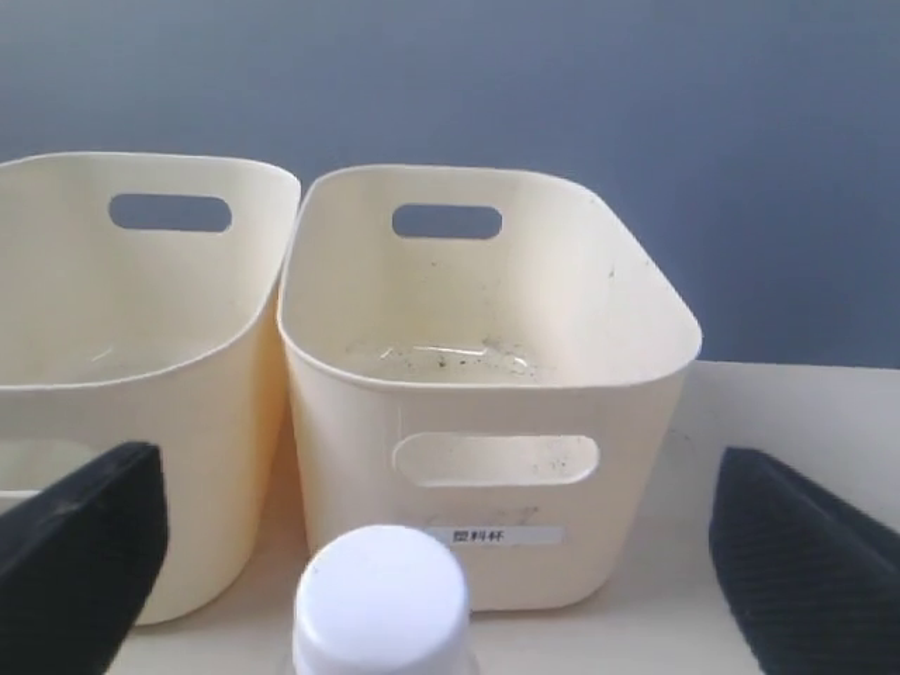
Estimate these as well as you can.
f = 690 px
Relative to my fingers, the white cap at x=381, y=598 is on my left.
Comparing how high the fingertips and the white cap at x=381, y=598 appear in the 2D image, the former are higher.
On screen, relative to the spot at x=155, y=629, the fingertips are higher.
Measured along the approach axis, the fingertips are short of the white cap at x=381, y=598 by 2 centimeters.
